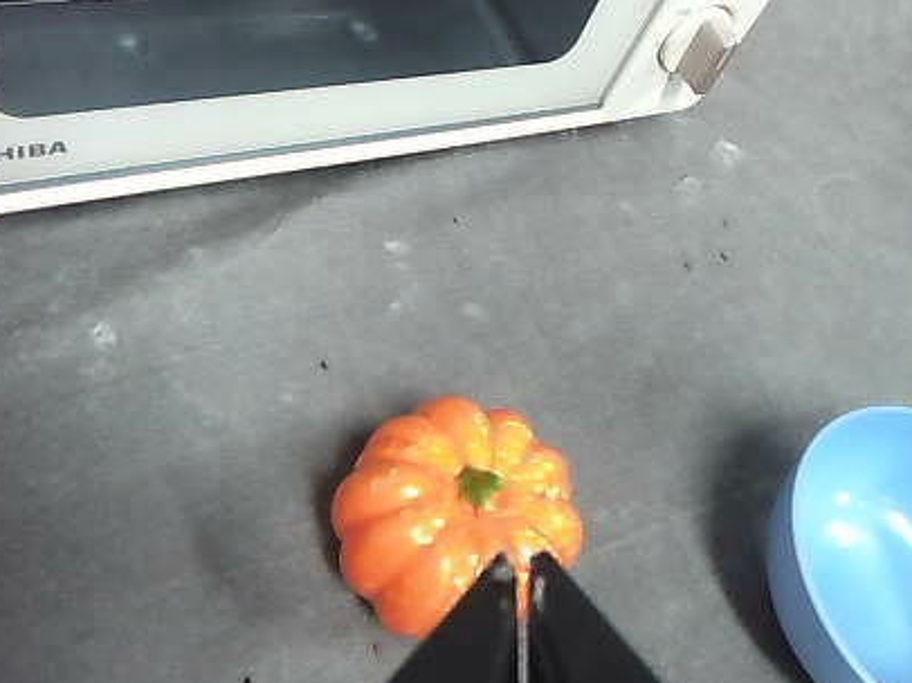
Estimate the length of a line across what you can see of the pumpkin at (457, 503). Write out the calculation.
Real span: about 8.7 cm
Edges: (339, 562), (560, 453)
Span in pixels = sqrt((560 - 339)^2 + (562 - 453)^2) = 246 px
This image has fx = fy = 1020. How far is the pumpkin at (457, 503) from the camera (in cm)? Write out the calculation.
Depth = focal length * real span / span in pixels = 1020 * 8.7 / 246 = 36.1 cm
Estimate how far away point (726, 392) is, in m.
0.466
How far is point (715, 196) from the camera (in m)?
0.529
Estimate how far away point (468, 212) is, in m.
0.462
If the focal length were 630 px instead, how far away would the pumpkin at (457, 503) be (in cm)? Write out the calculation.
Depth = focal length * real span / span in pixels = 630 * 8.7 / 246 = 22.3 cm
